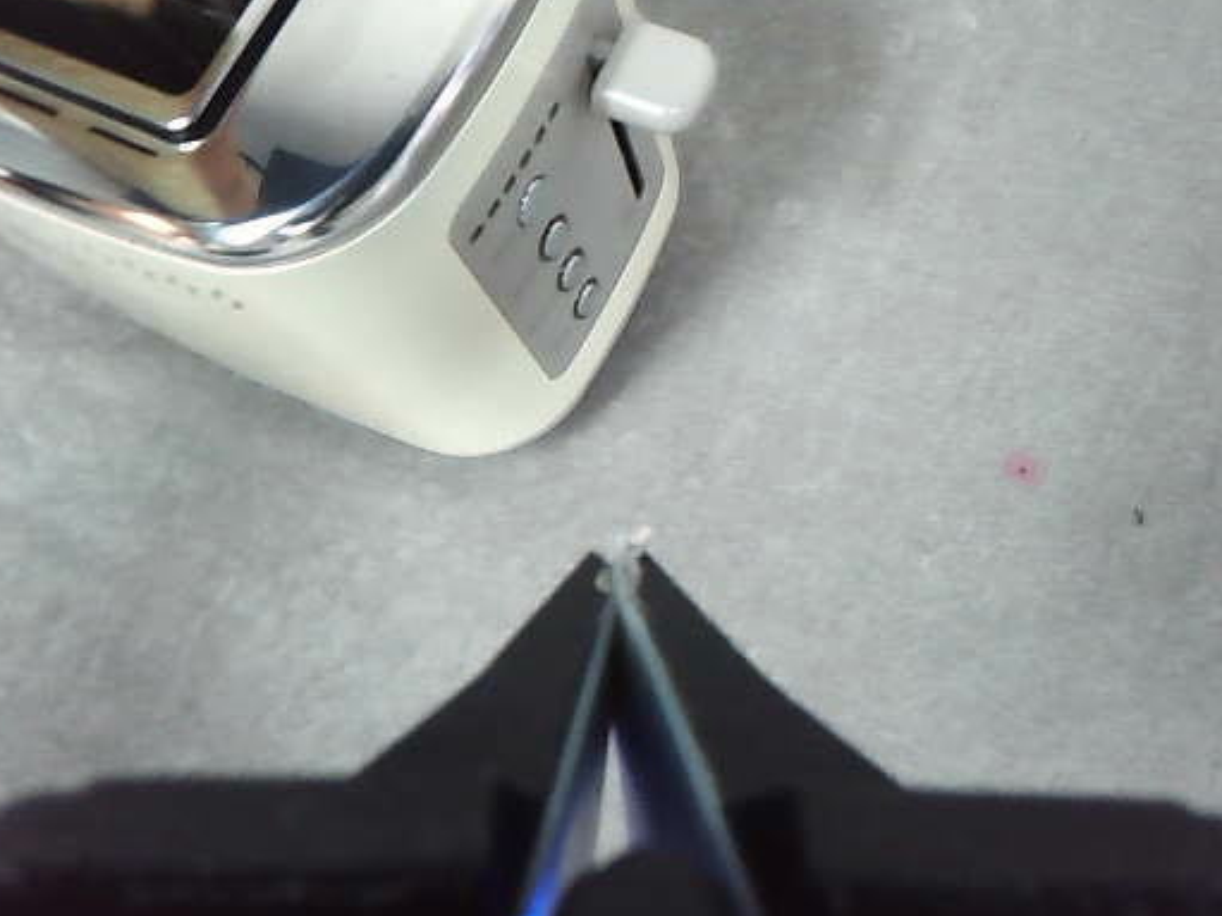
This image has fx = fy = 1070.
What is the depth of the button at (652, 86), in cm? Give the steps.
Actual span ~ 2.7 cm
Endpoints: (636, 126), (675, 31)
Apparent span = sqrt((675 - 636)**2 + (126 - 31)**2) = 103 px
Distance from the camera = focal length * actual span / apparent span = 1070 * 2.7 / 103 = 28.0 cm
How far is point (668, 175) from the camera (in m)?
0.376
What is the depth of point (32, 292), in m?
0.459
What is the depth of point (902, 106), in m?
0.417
